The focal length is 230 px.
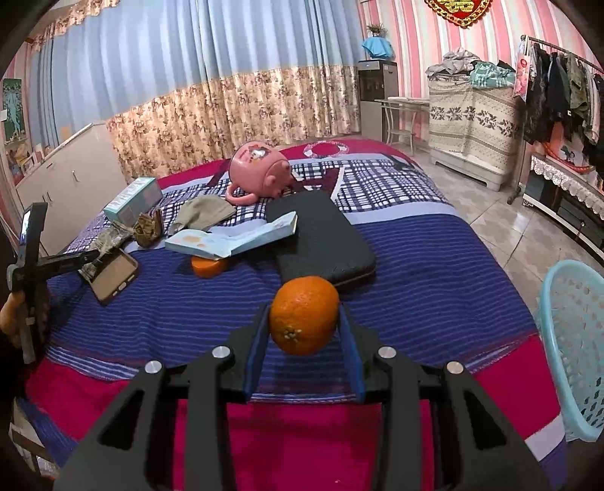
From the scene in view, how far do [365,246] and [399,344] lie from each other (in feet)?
0.297

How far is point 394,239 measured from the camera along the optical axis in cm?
21.5

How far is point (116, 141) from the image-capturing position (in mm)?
1461

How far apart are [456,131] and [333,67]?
5.232 ft

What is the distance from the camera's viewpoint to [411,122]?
202.7cm

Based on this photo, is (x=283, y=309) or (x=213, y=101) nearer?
(x=283, y=309)

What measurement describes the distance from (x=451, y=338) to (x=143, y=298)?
28.1 centimetres

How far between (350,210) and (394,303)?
0.453 ft

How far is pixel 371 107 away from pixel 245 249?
2.702 metres

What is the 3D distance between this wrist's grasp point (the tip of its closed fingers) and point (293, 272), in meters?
0.062

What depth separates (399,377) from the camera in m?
0.061

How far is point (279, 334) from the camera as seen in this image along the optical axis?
10.7 centimetres

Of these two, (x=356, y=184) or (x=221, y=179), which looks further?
(x=221, y=179)

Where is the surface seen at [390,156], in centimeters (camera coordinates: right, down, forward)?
(15.9, -16.6, 37.7)

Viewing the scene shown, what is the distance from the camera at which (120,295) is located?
20.5 centimetres

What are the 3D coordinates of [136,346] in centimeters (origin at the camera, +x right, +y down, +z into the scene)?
(-14.4, 8.5, 15.0)

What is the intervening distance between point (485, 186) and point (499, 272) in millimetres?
1785

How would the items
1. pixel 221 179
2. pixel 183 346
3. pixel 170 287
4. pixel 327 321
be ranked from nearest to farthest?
pixel 327 321 → pixel 183 346 → pixel 170 287 → pixel 221 179

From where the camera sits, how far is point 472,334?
126 mm

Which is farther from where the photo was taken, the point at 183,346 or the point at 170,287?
the point at 170,287

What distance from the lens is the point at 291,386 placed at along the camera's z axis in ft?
0.408

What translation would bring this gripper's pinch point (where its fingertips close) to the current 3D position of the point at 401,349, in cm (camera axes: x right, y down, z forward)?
(6.4, 3.0, 0.3)

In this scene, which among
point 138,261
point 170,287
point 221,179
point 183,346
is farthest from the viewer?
point 221,179

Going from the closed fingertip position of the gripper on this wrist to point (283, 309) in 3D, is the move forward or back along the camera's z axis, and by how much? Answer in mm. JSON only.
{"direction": "back", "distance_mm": 20}

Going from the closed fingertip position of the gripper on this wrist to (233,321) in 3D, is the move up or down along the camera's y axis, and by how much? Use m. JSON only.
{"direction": "down", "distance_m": 0.021}

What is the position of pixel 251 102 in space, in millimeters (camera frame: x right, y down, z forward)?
(-520, -1484, 2009)

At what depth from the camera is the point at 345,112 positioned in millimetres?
2443
